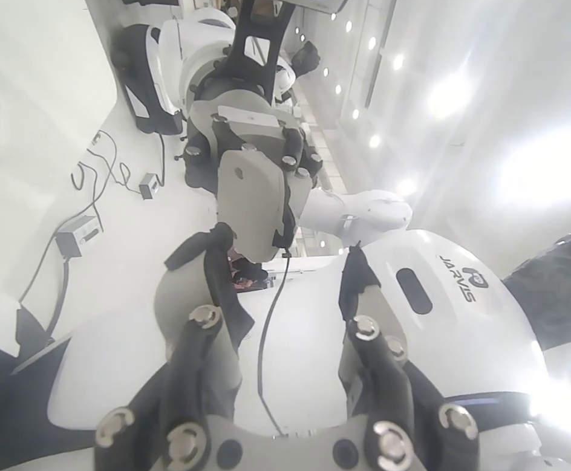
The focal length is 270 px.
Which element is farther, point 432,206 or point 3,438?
point 432,206

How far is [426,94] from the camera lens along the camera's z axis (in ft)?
15.001

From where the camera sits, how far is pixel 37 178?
0.379 metres

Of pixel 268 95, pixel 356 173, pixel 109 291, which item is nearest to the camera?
pixel 268 95

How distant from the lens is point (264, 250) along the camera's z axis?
0.143 meters

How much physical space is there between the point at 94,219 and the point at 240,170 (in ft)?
5.941

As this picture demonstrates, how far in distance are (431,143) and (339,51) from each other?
3.366 meters

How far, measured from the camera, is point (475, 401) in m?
0.266

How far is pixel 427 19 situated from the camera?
4497 millimetres

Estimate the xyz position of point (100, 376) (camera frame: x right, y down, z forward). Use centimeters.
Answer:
(-22.2, 17.1, 31.6)

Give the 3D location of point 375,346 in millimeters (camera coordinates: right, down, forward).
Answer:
(28, 35, 79)

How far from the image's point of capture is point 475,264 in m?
0.349

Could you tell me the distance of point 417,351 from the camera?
28.8cm

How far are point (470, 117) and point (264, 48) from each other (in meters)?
4.852

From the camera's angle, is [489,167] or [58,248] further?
[489,167]

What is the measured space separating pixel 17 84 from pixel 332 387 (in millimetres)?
534

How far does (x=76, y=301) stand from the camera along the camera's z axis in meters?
1.417
